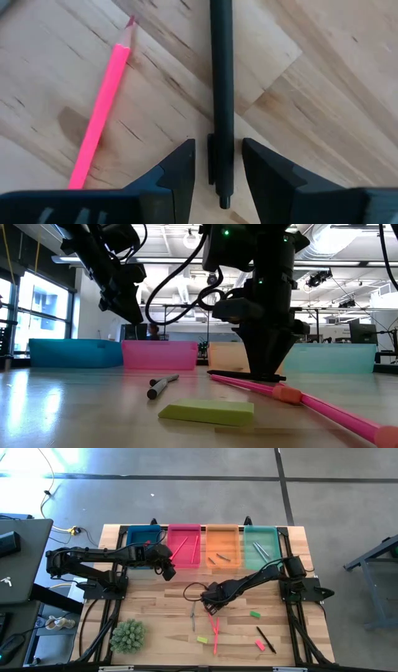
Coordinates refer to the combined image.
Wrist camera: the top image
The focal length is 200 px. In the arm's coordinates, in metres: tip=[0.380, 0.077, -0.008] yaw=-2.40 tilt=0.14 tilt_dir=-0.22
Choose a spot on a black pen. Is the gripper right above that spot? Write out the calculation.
Black pen: at (221, 74)
Where the gripper would land: (223, 146)
Offset right in the image ≈ -0.002 m
Offset up in the image ≈ 0.040 m
Image right, in the arm's axes = (cos(yaw), sin(yaw)) = (cos(-2.40), sin(-2.40)) = (-0.737, -0.675)
Image up, in the arm's axes = (-sin(yaw), cos(yaw)) = (0.675, -0.737)
Move = offset right × image right + offset up × image up = -0.002 × (-0.737, -0.675) + 0.040 × (0.675, -0.737) = (0.028, -0.028) m
New position = tip + move = (0.380, 0.077) + (0.028, -0.028) = (0.408, 0.049) m
Distance to move = √(0.028² + (-0.028)²) = 0.040 m
Lined up (within 0.02 m)? 0.040 ≥ 0.02, so no
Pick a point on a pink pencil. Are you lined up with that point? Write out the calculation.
Pink pencil: at (102, 106)
Where the gripper would land: (223, 146)
Offset right in the image ≈ -0.062 m
Offset up in the image ≈ 0.023 m
Image right, in the arm's axes = (cos(yaw), sin(yaw)) = (cos(-2.40), sin(-2.40)) = (-0.737, -0.675)
Image up, in the arm's axes = (-sin(yaw), cos(yaw)) = (0.675, -0.737)
Move = offset right × image right + offset up × image up = -0.062 × (-0.737, -0.675) + 0.023 × (0.675, -0.737) = (0.061, 0.025) m
New position = tip + move = (0.380, 0.077) + (0.061, 0.025) = (0.441, 0.102) m
Distance to move = √(0.061² + 0.025²) = 0.066 m
Lined up (within 0.02 m)? 0.066 ≥ 0.02, so no
